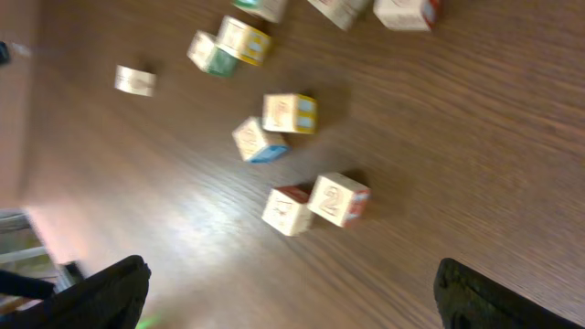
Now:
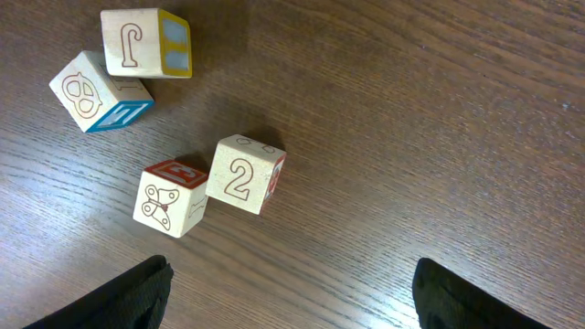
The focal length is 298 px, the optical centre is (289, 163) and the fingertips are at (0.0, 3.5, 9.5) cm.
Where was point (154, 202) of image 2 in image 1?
[276, 210]
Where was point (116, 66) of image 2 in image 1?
[269, 125]
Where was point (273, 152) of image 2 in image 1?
[358, 186]
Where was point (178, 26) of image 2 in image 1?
[308, 102]
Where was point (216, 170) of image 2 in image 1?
[315, 192]
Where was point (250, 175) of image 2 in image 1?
[339, 199]
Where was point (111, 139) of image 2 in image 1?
[259, 169]
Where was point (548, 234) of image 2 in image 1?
out of view
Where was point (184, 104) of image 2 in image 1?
[306, 150]
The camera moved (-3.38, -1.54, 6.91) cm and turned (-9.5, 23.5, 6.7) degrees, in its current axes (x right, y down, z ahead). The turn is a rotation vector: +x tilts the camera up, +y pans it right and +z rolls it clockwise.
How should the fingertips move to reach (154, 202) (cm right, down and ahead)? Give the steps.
Match in image 1: (276, 210)
Lens distortion: small
Without the rotation = (276, 210) rotated by (9.5, -23.5, -6.7) degrees = (148, 171)
Shift in y = 171 - 202 = -31 px
Pixels from centre = 171 - 163 = 8 px
Depth = (focal length * move down - pixels from centre * move ahead) / shift = (298 * (-1.54) - 8 * 6.91) / (-31) = (-458.92 - 55.28) / (-31) = -514.2 / (-31) = 16.6 cm
Right of the camera = (x - centre x) * depth / focal length = (154 - 289) * 16.6 / 298 = -7.5 cm
Down from the camera = (y - centre y) * depth / focal length = (202 - 163) * 16.6 / 298 = 2.2 cm
Offset = (right, down, depth) - fingertips = (-7.5, 2.2, 16.6) - (0.0, 3.5, 9.5) = (-7.5, -1.3, 7.1) cm
Between the fingers? no
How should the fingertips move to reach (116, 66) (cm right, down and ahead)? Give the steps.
Match in image 1: (269, 125)
Lens distortion: small
Without the rotation = (269, 125) rotated by (9.5, -23.5, -6.7) degrees = (123, 75)
Shift in y = 75 - 66 = 9 px, too small to triangulate
Estimated depth ≈ 14.5 cm
Right of the camera = (x - centre x) * depth / focal length = (116 - 289) * 14.5 / 298 = -8.4 cm
Down from the camera = (y - centre y) * depth / focal length = (66 - 163) * 14.5 / 298 = -4.7 cm
Offset = (right, down, depth) - fingertips = (-8.4, -4.7, 14.5) - (0.0, 3.5, 9.5) = (-8.4, -8.2, 5.0) cm
Between the fingers? no
